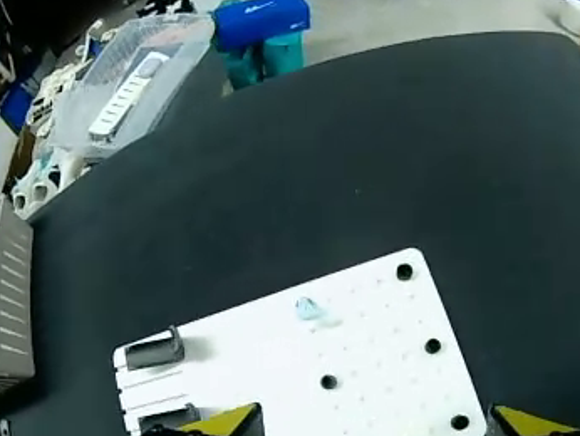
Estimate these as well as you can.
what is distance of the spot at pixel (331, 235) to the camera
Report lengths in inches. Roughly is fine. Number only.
12
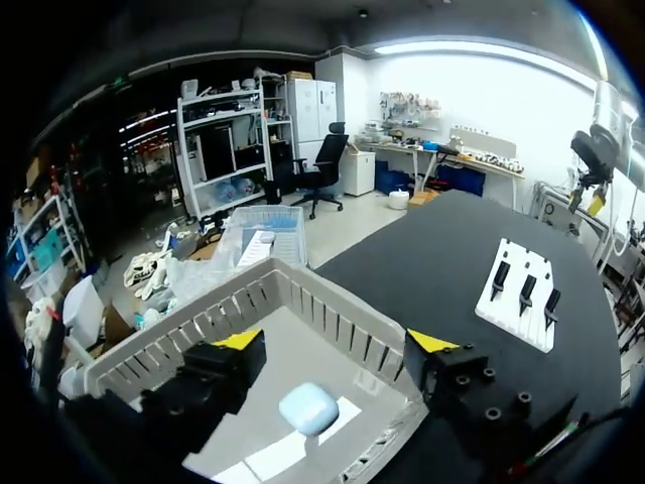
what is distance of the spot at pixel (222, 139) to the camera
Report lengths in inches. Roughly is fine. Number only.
85
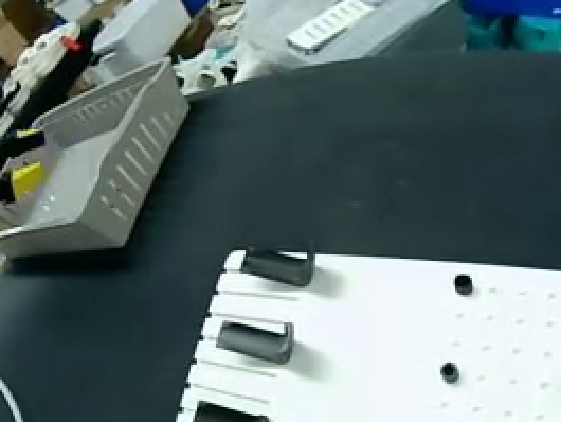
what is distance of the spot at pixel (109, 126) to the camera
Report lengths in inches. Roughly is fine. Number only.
26
